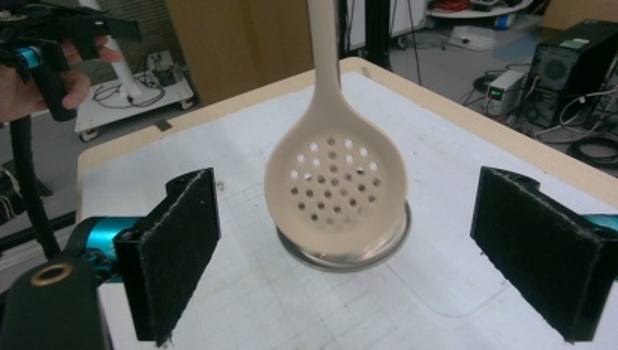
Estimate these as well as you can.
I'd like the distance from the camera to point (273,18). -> approx. 181 cm
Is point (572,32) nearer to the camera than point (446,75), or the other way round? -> point (572,32)
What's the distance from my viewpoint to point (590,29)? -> approx. 139 cm
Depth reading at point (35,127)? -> approx. 208 cm
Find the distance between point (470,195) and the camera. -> approx. 36 cm
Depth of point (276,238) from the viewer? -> approx. 35 cm
